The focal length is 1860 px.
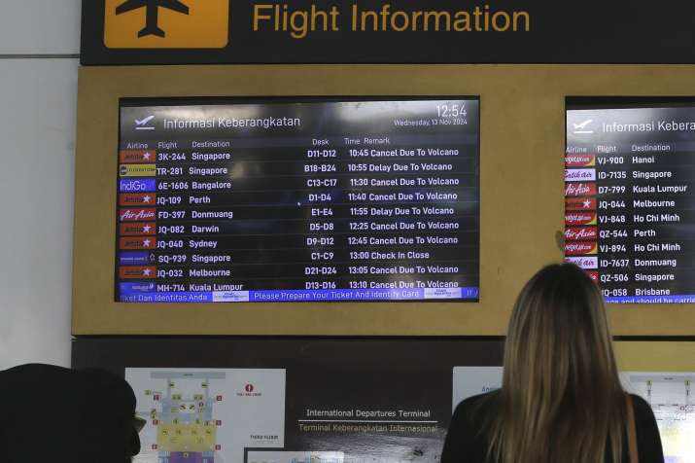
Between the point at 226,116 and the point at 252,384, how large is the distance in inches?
41.8

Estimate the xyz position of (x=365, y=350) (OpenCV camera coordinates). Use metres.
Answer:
(0.07, 0.46, 7.16)

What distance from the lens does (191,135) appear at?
24.1ft

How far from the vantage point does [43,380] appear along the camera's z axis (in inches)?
193

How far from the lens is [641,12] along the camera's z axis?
723 centimetres

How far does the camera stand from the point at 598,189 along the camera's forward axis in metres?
7.14

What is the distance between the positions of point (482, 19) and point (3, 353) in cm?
233

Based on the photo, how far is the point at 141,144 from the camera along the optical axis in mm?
7387

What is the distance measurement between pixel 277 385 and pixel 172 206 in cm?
82

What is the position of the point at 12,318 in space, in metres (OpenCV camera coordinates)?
(-1.35, 0.35, 7.52)

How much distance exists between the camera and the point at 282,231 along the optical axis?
7.23 metres

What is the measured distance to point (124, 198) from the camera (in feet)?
24.2

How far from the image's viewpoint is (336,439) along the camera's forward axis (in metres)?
7.13

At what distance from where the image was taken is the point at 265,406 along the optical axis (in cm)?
718

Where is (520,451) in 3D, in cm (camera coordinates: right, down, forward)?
(41, 52, 437)

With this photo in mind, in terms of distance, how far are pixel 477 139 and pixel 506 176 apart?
0.61 feet

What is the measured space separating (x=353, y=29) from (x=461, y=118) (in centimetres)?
57

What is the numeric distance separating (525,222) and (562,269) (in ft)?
8.20
